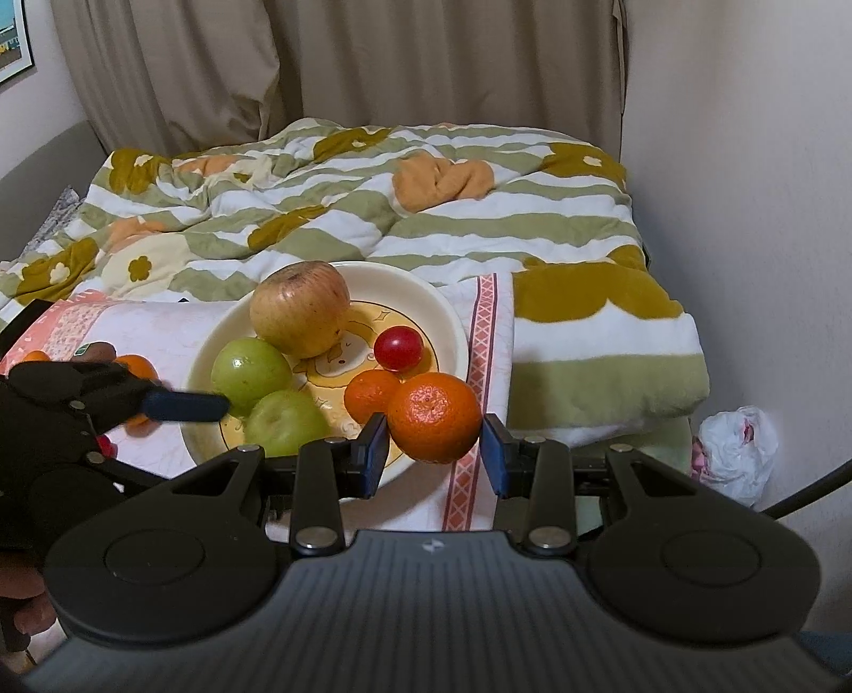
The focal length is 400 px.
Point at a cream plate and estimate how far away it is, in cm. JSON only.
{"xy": [388, 297], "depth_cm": 30.9}
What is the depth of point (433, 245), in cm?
70.9
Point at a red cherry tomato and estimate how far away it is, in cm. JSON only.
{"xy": [398, 349], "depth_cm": 25.7}
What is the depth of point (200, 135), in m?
1.204
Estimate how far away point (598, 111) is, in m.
1.091
